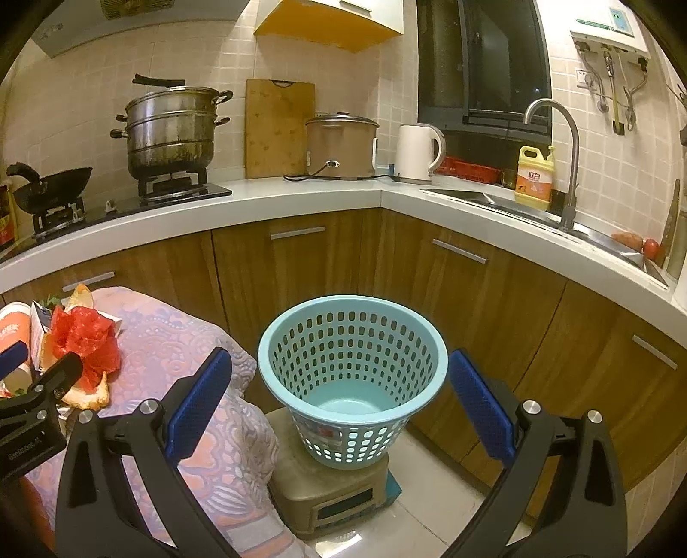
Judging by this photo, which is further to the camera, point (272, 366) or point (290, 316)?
point (290, 316)

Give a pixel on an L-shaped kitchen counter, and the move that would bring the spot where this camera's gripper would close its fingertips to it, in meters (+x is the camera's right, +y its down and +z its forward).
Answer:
(300, 193), offset (-0.096, -0.229, 0.436)

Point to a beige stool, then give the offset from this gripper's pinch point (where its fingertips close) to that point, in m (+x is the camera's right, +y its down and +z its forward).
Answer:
(326,485), offset (-0.031, 0.330, 0.236)

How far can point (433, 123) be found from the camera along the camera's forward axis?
111.1 centimetres

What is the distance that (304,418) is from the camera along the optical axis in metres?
0.30

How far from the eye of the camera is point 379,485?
0.42 m

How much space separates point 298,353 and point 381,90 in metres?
1.13

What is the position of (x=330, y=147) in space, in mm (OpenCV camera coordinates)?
(-41, -446, 815)

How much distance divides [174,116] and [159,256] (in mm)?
377

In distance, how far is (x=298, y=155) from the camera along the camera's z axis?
1038mm

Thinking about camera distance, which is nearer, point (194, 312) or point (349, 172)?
point (194, 312)

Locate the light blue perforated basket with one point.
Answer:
(350, 368)

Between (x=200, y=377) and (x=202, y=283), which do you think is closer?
(x=200, y=377)

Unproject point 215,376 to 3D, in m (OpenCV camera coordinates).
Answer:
(-0.049, 0.037, 0.089)

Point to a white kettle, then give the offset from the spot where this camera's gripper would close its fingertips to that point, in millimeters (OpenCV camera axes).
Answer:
[418,153], offset (281, -504, 741)

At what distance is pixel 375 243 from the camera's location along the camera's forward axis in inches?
29.69

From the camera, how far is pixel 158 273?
445 millimetres

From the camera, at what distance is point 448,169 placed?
1060 mm

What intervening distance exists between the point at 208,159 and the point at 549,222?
105.8cm

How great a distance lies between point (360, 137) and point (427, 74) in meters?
0.76

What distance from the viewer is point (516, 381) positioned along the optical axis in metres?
0.46
